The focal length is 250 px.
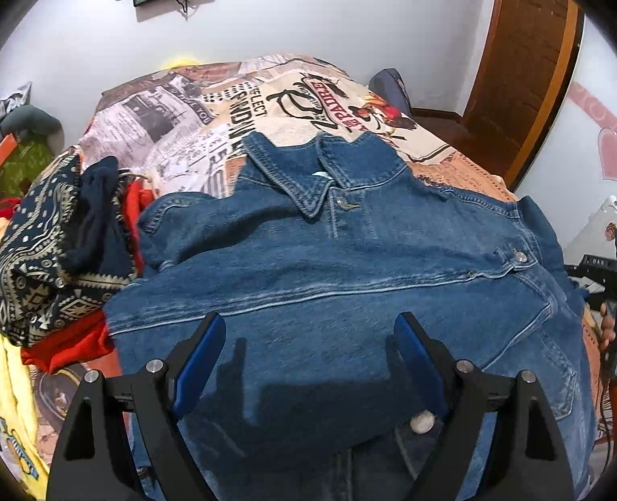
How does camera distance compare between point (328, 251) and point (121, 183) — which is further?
point (121, 183)

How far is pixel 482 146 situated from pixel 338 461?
2.18 meters

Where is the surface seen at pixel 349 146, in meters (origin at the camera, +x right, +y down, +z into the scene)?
(0.049, -0.125, 0.274)

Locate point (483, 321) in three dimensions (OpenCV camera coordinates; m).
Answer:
(0.148, 0.060, 0.164)

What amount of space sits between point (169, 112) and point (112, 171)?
0.862 ft

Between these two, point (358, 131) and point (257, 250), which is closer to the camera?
point (257, 250)

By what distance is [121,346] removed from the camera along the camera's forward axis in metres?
0.14

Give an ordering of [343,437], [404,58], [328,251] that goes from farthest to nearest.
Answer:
[404,58], [328,251], [343,437]

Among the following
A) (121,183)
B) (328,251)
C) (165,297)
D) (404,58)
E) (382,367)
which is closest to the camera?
(382,367)

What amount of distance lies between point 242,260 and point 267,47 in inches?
54.32

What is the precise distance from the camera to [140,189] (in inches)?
10.67

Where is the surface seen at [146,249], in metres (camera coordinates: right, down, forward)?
(-0.149, -0.001, 0.192)

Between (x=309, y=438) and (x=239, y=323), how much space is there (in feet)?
0.28

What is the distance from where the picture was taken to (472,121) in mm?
1516

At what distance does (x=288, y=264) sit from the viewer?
0.579 feet

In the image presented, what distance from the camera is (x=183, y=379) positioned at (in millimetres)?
66

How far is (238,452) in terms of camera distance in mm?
100

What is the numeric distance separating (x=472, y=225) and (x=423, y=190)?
79mm

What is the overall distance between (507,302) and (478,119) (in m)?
2.07

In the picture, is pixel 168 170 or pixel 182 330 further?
pixel 168 170

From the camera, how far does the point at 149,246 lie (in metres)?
0.19

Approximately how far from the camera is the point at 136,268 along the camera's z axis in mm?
193

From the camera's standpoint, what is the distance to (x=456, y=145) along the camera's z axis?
4.631ft
